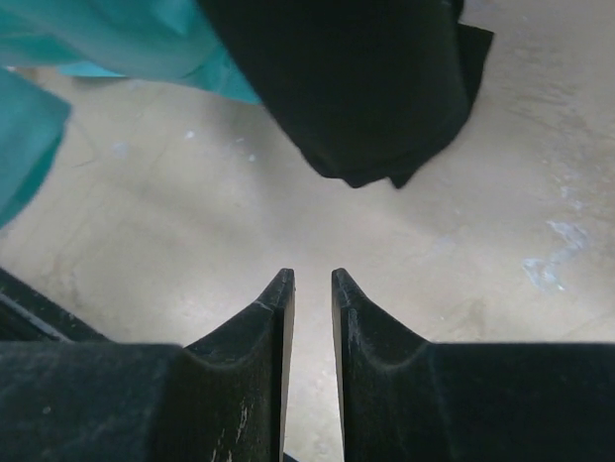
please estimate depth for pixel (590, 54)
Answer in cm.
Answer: 30.6
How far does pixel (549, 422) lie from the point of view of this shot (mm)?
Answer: 30
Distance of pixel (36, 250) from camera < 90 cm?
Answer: yes
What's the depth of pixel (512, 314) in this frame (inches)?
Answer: 12.2
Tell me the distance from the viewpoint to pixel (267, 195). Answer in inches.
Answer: 14.4
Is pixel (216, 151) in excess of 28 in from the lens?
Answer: no
